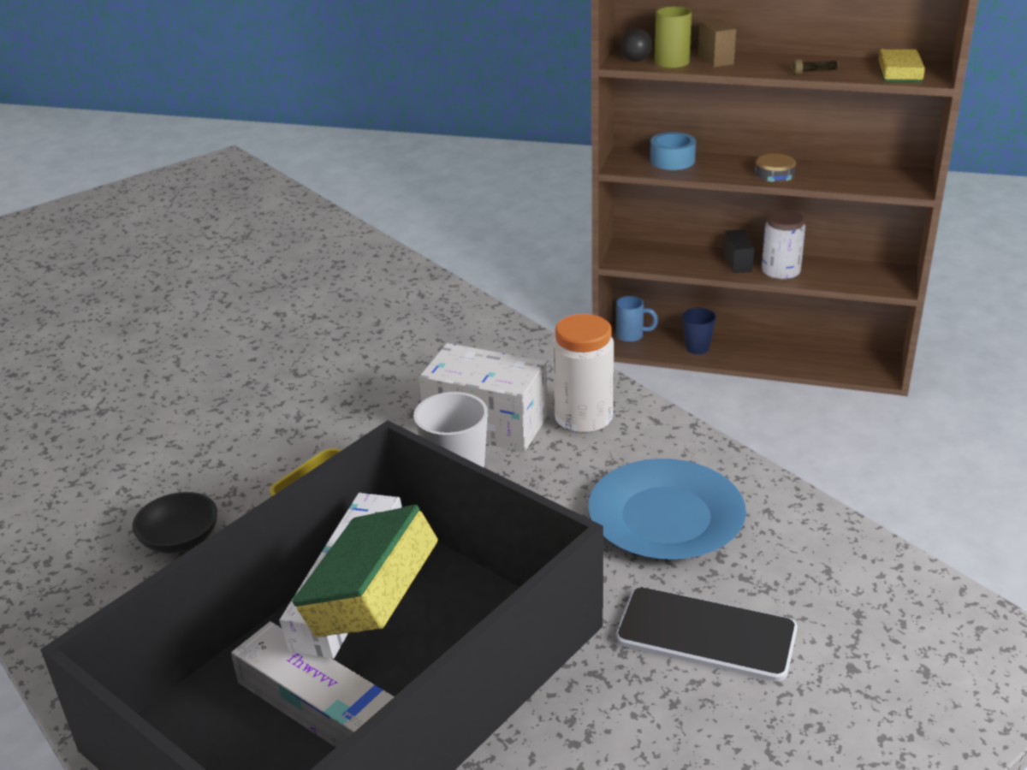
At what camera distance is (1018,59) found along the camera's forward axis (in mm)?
3467

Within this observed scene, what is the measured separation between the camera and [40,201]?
3783 millimetres

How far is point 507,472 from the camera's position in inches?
49.88

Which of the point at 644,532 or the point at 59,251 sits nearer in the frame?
the point at 644,532

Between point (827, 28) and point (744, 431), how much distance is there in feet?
2.85

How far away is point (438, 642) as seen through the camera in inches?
41.73

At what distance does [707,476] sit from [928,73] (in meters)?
1.50

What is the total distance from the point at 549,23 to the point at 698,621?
3060 millimetres

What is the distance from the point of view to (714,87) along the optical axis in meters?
2.59

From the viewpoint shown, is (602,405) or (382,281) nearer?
(602,405)

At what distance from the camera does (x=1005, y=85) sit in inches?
138.46

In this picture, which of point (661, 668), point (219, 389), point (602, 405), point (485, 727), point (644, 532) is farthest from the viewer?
point (219, 389)

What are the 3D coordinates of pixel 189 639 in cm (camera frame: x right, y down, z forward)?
(-28.1, 22.1, 102.4)

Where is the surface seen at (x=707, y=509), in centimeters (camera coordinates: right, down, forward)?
(19.7, 12.6, 119.7)

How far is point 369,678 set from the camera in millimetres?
1029

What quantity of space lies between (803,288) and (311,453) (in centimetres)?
159.5

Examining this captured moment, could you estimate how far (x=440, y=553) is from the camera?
116.0 centimetres

